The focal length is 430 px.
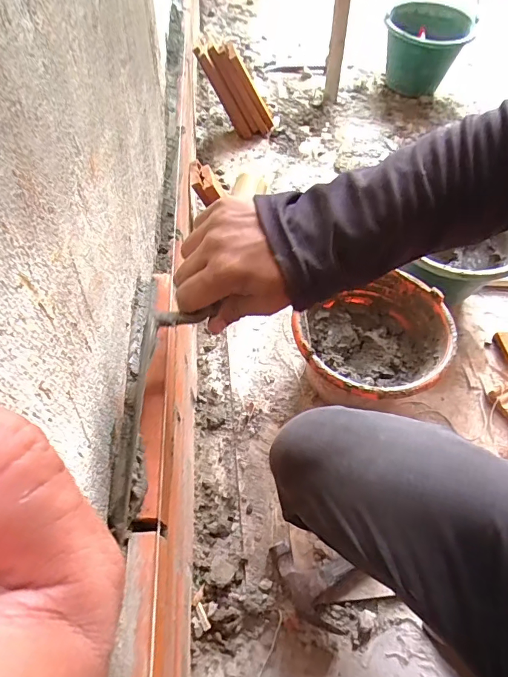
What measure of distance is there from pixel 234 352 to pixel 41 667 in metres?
0.717

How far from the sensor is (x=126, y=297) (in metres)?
0.366

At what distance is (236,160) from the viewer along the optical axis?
42.72 inches

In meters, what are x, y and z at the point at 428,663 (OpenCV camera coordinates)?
(0.222, 0.414, 0.547)

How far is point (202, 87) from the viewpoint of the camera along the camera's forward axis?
4.149 feet

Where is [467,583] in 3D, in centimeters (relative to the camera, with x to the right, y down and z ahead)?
(17.8, 20.4, 35.8)

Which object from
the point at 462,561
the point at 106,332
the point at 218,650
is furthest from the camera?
the point at 218,650

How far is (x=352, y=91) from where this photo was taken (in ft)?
4.082

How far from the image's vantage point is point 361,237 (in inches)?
13.00

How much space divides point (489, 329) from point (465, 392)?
0.159m

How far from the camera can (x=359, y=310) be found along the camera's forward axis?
728mm

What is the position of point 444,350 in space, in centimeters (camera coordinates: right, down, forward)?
(28.0, 1.8, 62.6)

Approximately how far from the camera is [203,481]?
660 mm

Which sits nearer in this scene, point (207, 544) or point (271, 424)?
point (207, 544)

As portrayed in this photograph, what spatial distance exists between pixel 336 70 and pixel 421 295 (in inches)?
31.20

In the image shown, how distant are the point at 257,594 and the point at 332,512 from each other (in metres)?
0.241

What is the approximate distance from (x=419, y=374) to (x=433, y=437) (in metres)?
0.257

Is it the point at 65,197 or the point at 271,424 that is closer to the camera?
the point at 65,197

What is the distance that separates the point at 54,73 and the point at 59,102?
13mm

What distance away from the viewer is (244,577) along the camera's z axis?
1.913ft

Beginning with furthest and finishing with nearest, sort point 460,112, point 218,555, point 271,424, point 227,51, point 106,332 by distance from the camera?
point 460,112 → point 227,51 → point 271,424 → point 218,555 → point 106,332

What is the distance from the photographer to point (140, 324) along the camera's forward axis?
39.4cm

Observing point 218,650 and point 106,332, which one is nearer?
point 106,332
